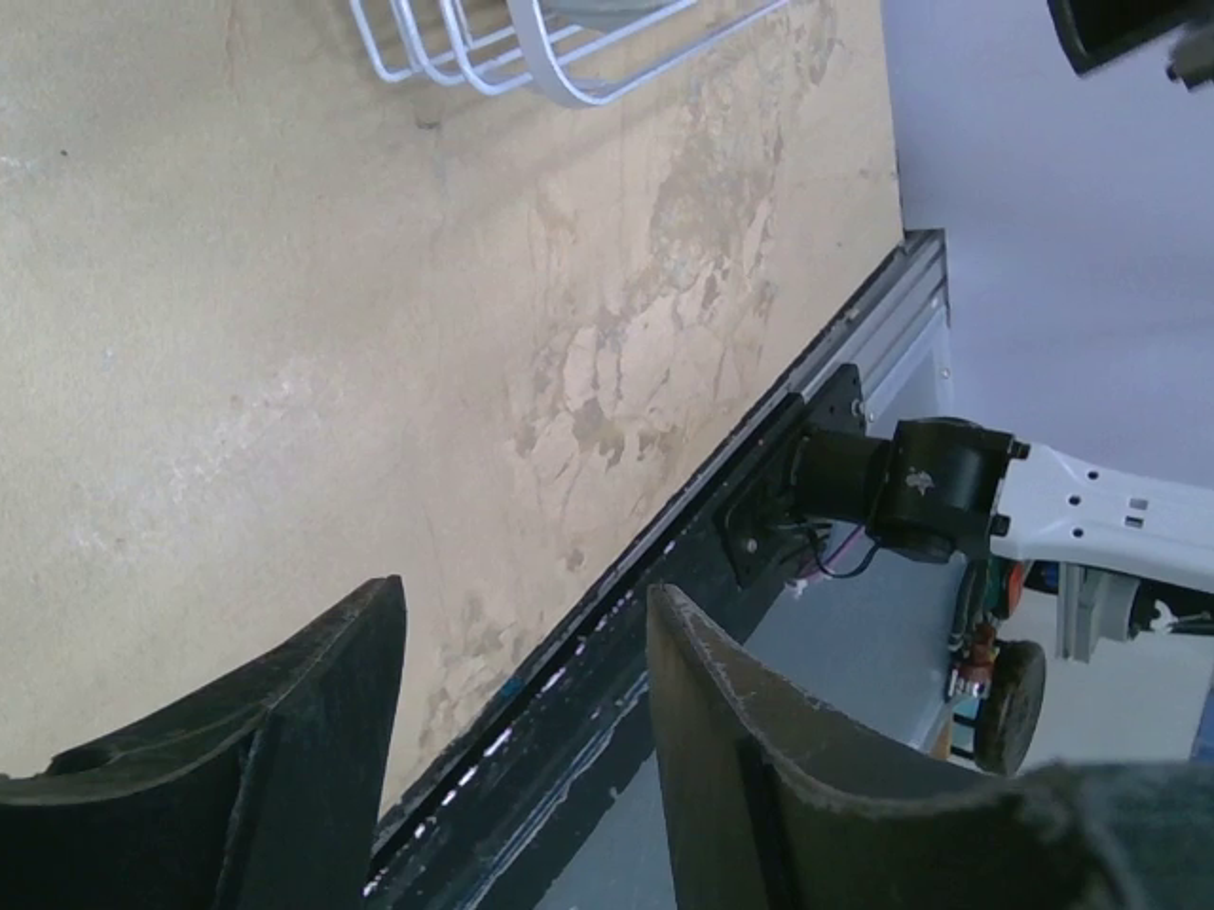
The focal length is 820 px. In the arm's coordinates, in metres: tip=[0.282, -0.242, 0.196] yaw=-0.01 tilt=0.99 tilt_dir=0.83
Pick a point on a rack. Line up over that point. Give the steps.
Rack: pixel (545, 46)
Where the gripper would land: (152, 462)
Error right in the picture: about 0.074 m
Error up in the picture: about 0.125 m
Picture right, in the arm's axes = (cos(yaw), sin(yaw)) = (cos(-0.01), sin(-0.01)) = (1.000, -0.010)
Picture up, in the arm's axes = (-sin(yaw), cos(yaw)) = (0.010, 1.000)
Move = error right * picture right + error up * picture up = 0.074 * (1.000, -0.010) + 0.125 * (0.010, 1.000) = (0.075, 0.124) m
New position = tip + move = (0.282, -0.242) + (0.075, 0.124) = (0.357, -0.118) m
Length of the move = sqrt(0.075^2 + 0.124^2) = 0.145 m
Lined up already (within 0.02 m)? 0.145 >= 0.02, so no
